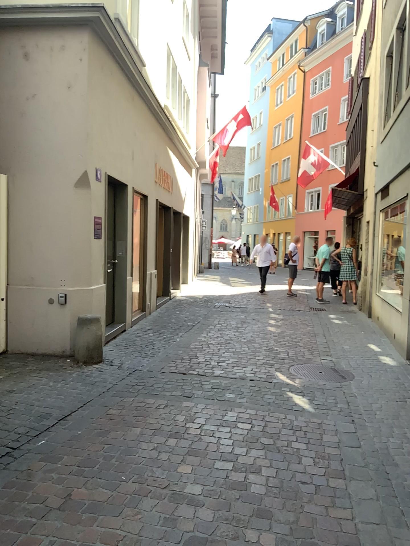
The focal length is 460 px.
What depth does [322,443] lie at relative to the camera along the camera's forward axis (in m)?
3.34

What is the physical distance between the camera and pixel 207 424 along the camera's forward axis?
141 inches

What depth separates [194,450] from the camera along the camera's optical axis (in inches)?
123

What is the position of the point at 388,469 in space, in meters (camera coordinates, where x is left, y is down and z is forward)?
(-1.20, 1.30, 3.00)

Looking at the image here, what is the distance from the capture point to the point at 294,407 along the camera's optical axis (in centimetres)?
407

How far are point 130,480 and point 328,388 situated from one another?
8.50ft

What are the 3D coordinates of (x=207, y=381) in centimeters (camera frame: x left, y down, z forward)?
(-1, 114, 472)

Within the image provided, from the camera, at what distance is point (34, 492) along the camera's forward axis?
2541mm

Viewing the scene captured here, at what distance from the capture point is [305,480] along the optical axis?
9.21 ft

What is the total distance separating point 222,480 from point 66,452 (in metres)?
1.07

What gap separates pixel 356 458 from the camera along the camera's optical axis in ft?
10.3

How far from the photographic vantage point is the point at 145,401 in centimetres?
407

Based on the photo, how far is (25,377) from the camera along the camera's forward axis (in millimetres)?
4648

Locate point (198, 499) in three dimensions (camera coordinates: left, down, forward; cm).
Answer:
(4, 126, 253)
